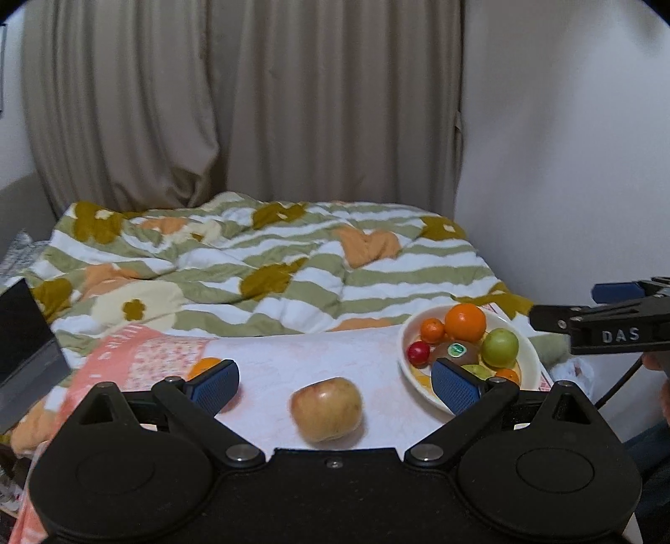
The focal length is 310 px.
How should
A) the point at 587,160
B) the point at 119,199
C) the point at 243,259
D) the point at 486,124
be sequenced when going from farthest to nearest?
the point at 119,199, the point at 486,124, the point at 243,259, the point at 587,160

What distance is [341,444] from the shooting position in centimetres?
30.3

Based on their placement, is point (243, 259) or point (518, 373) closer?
point (518, 373)

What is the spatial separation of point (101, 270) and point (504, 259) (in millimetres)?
1417

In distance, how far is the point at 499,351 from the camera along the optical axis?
363 mm

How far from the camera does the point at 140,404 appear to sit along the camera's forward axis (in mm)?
85

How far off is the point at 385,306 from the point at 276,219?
2.085ft

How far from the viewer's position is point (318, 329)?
0.710 m

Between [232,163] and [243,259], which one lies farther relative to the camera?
[232,163]

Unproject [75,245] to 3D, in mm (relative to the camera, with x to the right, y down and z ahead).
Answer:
(-949, -169, 839)

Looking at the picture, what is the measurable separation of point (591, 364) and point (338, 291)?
76.1 cm

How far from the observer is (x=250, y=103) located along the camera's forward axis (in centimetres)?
113.2

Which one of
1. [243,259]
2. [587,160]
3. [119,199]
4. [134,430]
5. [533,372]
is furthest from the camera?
[119,199]

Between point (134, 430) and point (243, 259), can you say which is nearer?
point (134, 430)

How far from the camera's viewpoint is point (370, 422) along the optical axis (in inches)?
12.84

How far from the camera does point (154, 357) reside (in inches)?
15.09

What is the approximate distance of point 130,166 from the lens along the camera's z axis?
110.9cm

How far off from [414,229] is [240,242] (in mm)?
628

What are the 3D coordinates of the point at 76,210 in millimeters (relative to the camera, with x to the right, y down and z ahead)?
(-992, -314, 862)

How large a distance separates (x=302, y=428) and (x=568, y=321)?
0.244 meters

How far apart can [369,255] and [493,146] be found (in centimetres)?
69.0

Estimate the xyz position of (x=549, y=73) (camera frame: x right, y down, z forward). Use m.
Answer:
(0.665, -0.682, 0.615)

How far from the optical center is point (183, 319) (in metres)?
0.715
